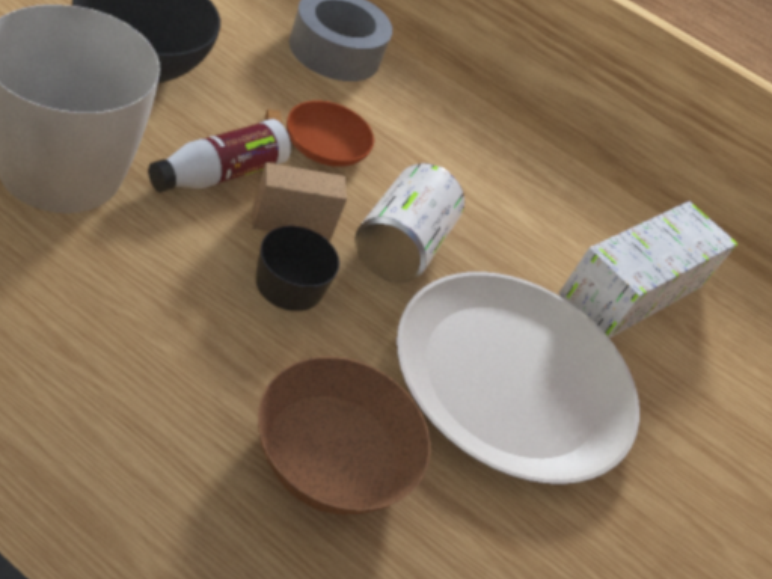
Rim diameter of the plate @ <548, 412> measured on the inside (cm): 22.6
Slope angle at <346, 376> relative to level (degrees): 67
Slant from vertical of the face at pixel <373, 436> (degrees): 90
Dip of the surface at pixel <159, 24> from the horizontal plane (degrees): 49
